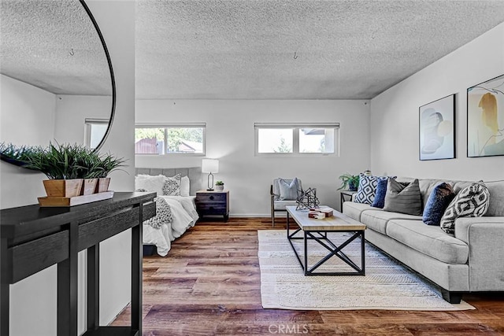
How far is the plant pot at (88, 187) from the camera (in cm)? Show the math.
Edge pixels: (89, 178), (89, 194)
Physical size ≈ 6.6 cm
Apparent size = 194 - 178 = 16 px
Focal length ≈ 300 px
Distance = focal length · physical size / apparent size = 300 · 6.6 / 16 = 123.8 cm
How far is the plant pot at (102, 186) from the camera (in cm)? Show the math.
Edge pixels: (102, 177), (102, 192)
Physical size ≈ 6.6 cm
Apparent size = 192 - 177 = 15 px
Distance = focal length · physical size / apparent size = 300 · 6.6 / 15 = 132.0 cm
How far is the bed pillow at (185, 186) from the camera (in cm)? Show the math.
Edge pixels: (185, 176), (185, 196)
Physical size ≈ 39.4 cm
Apparent size = 196 - 176 = 20 px
Distance = focal length · physical size / apparent size = 300 · 39.4 / 20 = 591.0 cm
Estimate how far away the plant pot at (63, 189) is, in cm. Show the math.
Edge pixels: (44, 188), (82, 187)
Physical size ≈ 13.6 cm
Apparent size = √((82 - 44)² + (188 - 187)²) = 38 px
Distance = focal length · physical size / apparent size = 300 · 13.6 / 38 = 107.4 cm
